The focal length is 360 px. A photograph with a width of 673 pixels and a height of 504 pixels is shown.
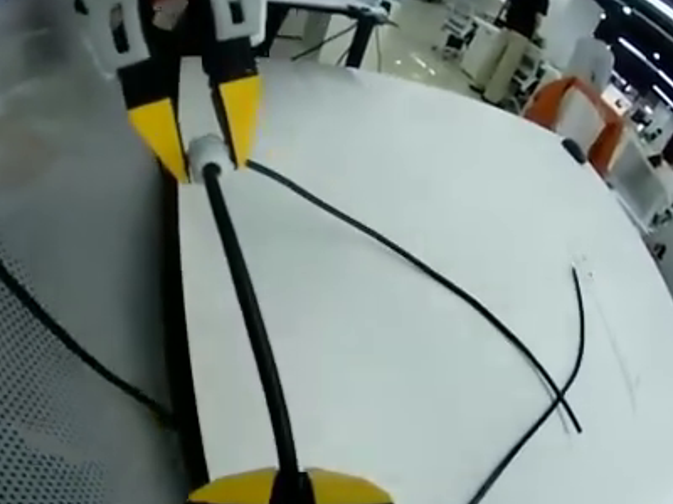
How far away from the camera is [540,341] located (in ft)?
1.15

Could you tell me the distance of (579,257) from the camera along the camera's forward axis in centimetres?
50.7

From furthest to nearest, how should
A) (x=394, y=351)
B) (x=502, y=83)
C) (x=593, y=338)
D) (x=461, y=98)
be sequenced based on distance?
(x=502, y=83)
(x=461, y=98)
(x=593, y=338)
(x=394, y=351)

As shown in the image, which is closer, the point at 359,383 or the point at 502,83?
the point at 359,383

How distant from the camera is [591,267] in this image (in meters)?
0.51

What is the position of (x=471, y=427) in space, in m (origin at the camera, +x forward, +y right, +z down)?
(0.259, 0.120, 0.143)

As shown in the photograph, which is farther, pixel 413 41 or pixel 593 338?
pixel 413 41

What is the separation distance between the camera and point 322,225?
343 mm

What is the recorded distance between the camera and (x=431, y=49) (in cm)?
408.3

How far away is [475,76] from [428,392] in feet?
12.96

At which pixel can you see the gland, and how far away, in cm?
(204, 158), 15.7 cm

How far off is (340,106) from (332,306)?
35.8cm

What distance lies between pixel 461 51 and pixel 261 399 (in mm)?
4723

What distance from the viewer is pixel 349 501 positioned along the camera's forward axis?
0.08 meters

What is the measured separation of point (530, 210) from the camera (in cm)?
52.5

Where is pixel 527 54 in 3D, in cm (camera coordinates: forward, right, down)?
(281.8, 196.4, -208.9)

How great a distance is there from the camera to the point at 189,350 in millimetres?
231

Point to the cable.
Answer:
[254,328]

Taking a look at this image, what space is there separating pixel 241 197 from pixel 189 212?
0.05 m
